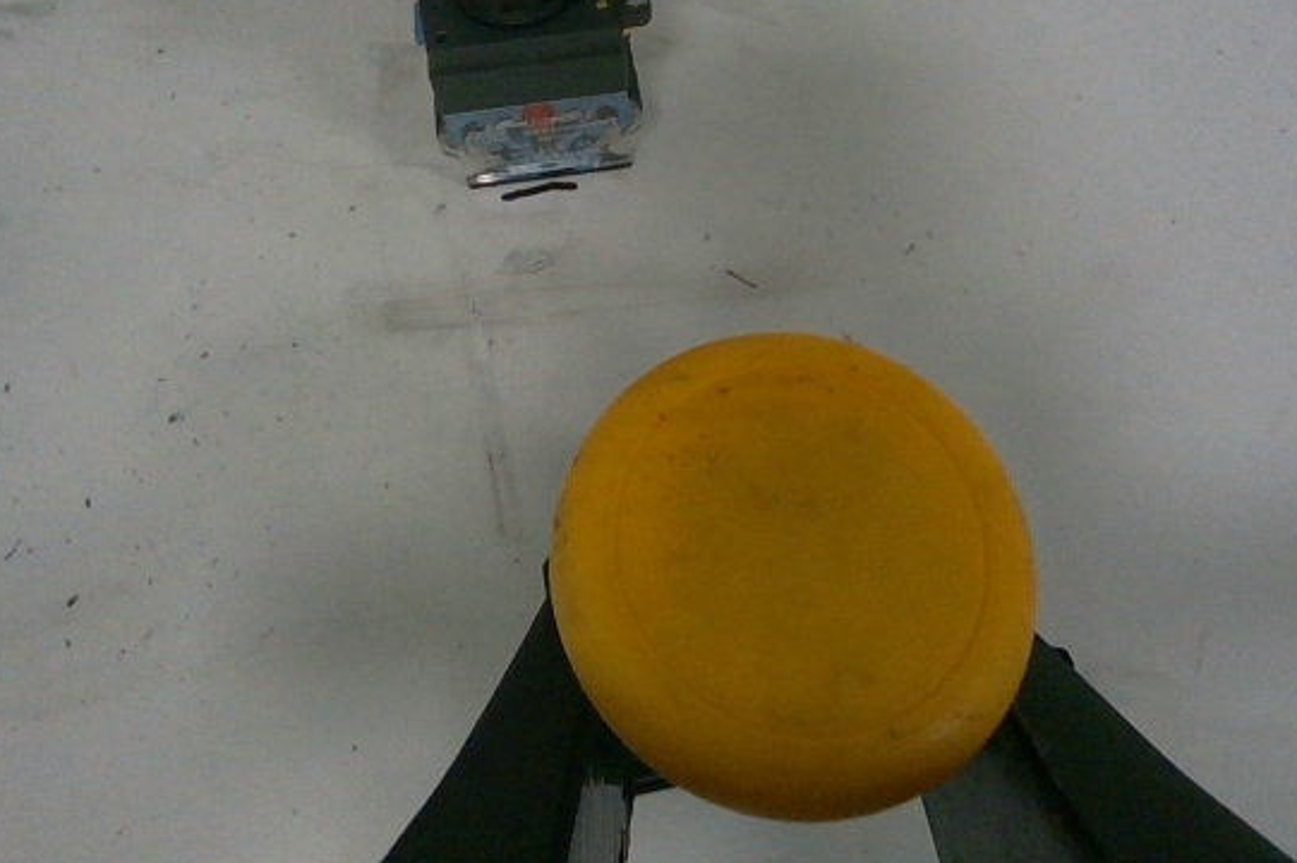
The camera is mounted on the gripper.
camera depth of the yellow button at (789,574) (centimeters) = 7
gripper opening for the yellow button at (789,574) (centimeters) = 3
